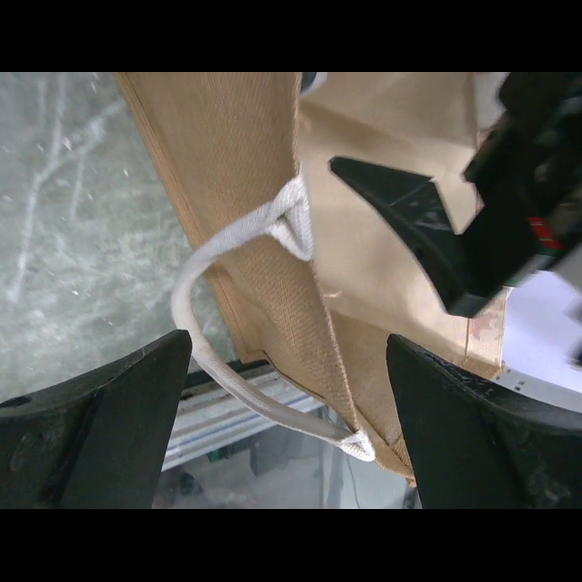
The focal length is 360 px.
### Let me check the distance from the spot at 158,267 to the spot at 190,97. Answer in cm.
19.6

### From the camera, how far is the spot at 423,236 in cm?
20.9

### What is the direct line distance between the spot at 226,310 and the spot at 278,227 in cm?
28.6

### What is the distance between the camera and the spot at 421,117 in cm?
26.4

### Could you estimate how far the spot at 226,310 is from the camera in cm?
42.1

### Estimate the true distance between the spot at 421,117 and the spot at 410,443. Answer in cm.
23.8

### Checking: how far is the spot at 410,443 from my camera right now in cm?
12.5

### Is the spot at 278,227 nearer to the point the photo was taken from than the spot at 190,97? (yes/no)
Yes

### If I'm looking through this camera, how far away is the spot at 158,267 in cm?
36.8

